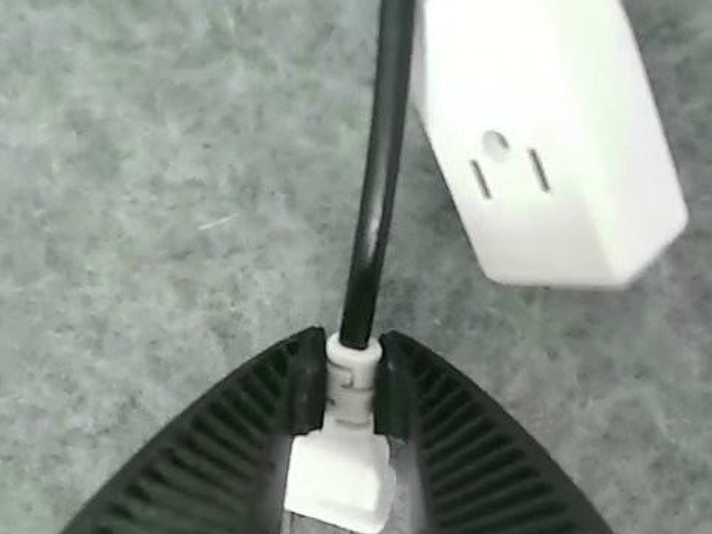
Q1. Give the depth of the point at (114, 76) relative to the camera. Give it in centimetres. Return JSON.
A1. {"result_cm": 12.0}

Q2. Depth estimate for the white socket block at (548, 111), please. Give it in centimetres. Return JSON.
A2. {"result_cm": 9.4}

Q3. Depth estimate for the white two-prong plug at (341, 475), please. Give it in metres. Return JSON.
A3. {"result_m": 0.133}

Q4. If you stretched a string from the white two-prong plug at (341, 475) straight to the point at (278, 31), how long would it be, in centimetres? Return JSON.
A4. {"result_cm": 8.3}

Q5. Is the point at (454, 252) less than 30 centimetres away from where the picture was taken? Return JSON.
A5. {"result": true}

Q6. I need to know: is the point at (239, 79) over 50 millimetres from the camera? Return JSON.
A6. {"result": true}

